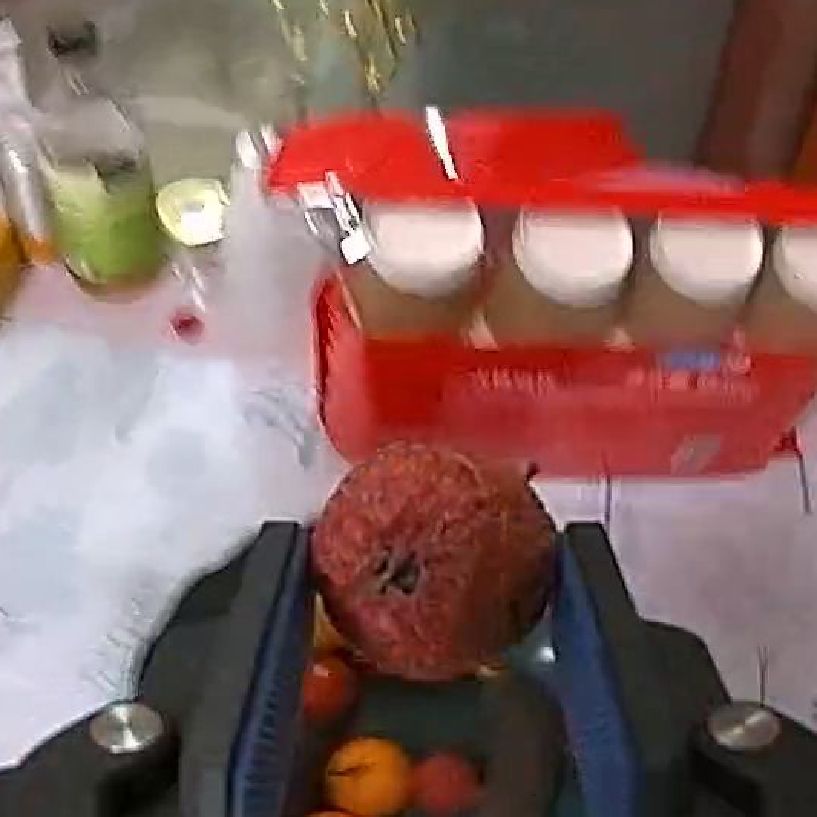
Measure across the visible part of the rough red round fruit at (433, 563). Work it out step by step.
Actual size ≈ 2.9 cm
Opposite edges: (433, 443), (433, 682)
Apparent size = 682 − 443 = 239 px
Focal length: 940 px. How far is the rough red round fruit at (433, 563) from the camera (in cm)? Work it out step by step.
Distance from the camera = focal length × actual size / apparent size = 940 × 2.9 / 239 = 11.4 cm
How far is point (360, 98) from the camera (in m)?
0.63
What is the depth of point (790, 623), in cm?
48.6
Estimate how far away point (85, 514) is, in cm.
50.8
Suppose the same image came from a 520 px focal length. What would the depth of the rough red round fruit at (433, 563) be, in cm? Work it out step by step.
Distance from the camera = focal length × actual size / apparent size = 520 × 2.9 / 239 = 6.3 cm
